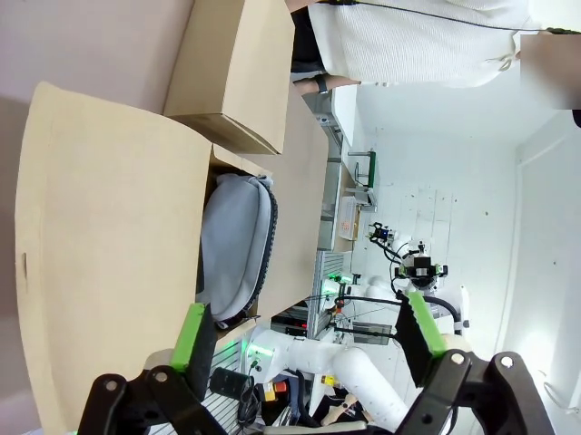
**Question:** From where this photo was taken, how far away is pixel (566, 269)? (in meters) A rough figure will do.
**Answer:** roughly 1.9 m

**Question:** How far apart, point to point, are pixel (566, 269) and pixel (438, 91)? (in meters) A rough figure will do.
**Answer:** roughly 1.8 m

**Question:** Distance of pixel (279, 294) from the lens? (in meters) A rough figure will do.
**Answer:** roughly 0.8 m

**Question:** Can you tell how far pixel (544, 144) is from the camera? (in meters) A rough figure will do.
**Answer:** roughly 2.4 m

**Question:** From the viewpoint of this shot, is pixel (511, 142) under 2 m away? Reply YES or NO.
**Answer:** NO

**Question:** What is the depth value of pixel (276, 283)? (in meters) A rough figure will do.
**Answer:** roughly 0.8 m

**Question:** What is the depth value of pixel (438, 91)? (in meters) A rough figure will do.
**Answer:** roughly 2.5 m

